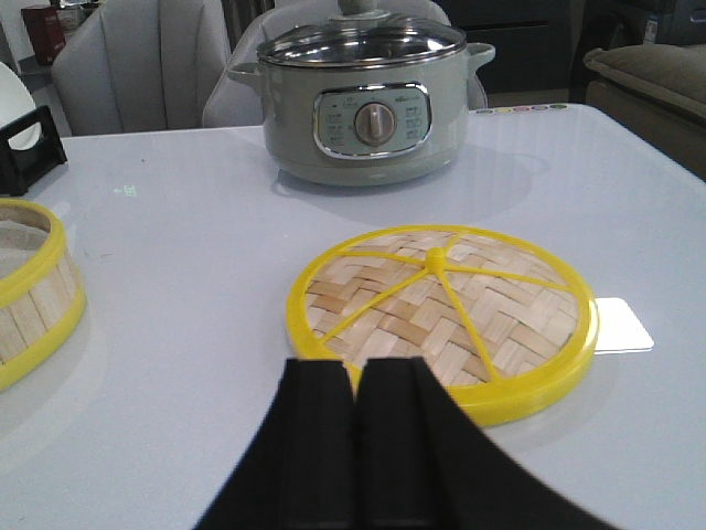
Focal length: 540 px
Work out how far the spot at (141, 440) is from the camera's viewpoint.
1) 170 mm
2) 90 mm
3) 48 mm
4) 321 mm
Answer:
4)
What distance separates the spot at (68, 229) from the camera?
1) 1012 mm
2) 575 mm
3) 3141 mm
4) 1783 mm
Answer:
2)
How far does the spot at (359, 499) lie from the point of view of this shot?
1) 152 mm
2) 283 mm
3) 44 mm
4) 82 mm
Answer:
4)
